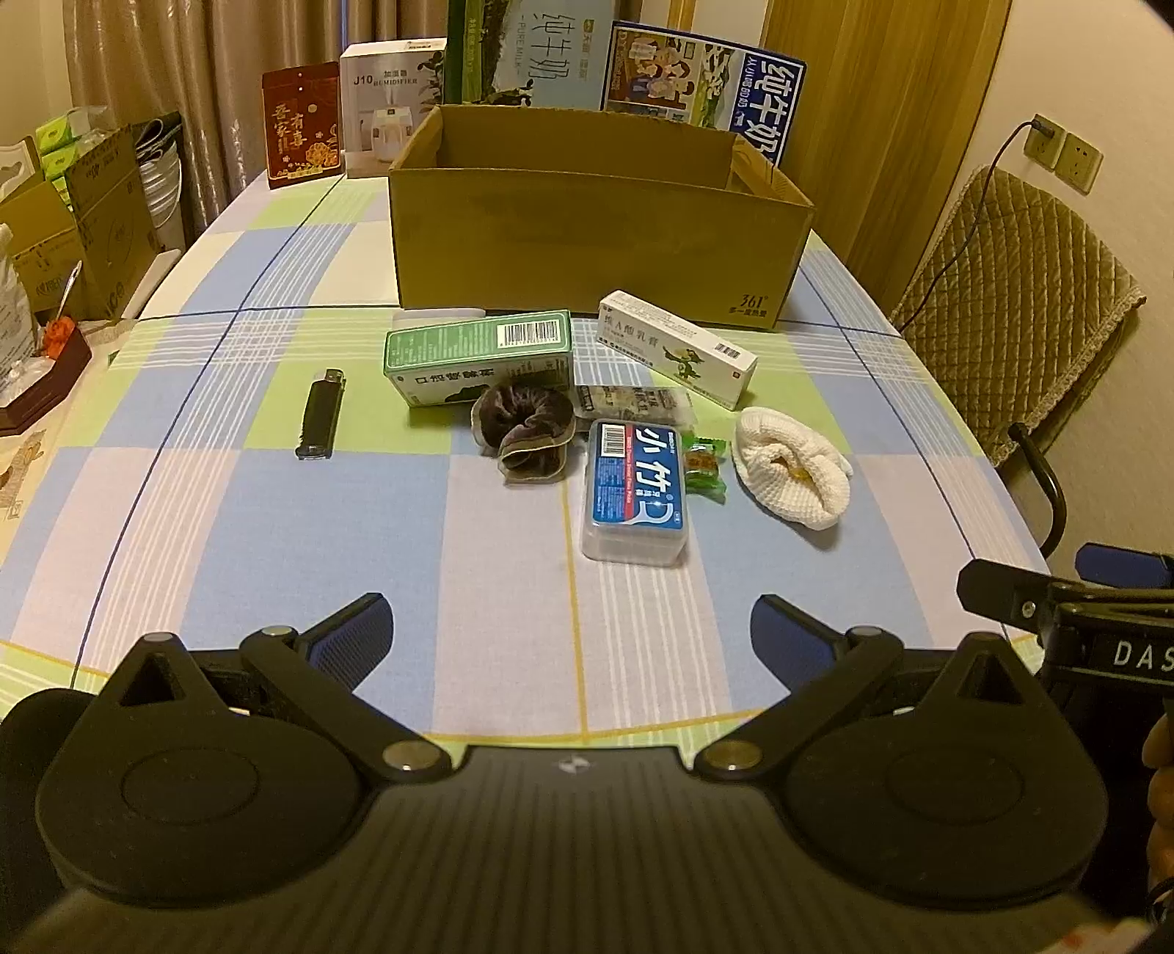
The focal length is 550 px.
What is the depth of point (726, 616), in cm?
27.9
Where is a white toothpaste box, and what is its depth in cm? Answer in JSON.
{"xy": [676, 346], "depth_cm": 38.6}
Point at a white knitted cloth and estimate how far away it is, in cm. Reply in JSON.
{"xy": [797, 470], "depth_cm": 30.8}
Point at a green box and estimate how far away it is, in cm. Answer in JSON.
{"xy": [478, 357], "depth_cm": 30.8}
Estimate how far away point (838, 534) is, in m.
0.322
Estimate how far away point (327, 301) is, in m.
0.434
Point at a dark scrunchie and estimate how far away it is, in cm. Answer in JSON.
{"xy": [525, 430], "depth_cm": 30.4}
